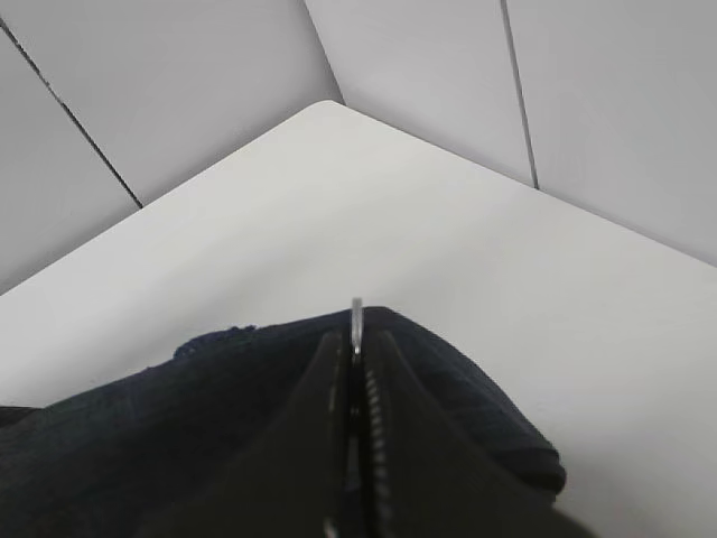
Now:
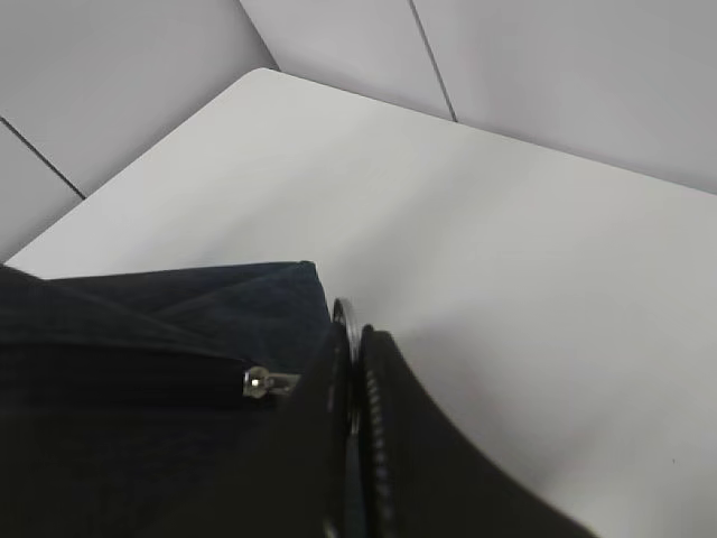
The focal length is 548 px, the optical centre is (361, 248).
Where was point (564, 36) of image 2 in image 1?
[682, 132]
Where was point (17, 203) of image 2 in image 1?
[75, 204]
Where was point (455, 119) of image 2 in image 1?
[537, 186]
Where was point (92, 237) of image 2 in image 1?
[149, 248]
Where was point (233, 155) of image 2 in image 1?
[299, 186]
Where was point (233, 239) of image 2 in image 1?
[299, 274]
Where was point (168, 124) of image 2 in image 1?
[230, 143]
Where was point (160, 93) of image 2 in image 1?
[228, 113]
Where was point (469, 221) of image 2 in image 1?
[555, 296]
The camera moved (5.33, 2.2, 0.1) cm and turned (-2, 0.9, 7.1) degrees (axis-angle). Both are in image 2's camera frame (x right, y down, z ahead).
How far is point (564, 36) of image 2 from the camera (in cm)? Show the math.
In image 1: (682, 132)
Lens distortion: small
Corrected for the turn = (682, 132) rotated by (2, -0.9, -7.1) degrees = (656, 75)
Parallax in x = 656 - 564 = 92 px
Pixels from centre = 656 - 361 = 295 px
Depth = (focal length * move right - pixels from centre * move ahead) / parallax = (548 * 5.33 - 295 * 0.1) / 92 = (2920.84 - 29.5) / 92 = 2891.34 / 92 = 31.4 cm
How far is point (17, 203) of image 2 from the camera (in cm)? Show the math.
In image 1: (75, 204)
Lens distortion: small
Corrected for the turn = (75, 204) rotated by (2, -0.9, -7.1) degrees = (59, 221)
Parallax in x = 59 - 17 = 42 px
Pixels from centre = 59 - 361 = -302 px
Depth = (focal length * move right - pixels from centre * move ahead) / parallax = (548 * 5.33 - (-302) * 0.1) / 42 = (2920.84 - (-30.2)) / 42 = 2951.04 / 42 = 70.3 cm
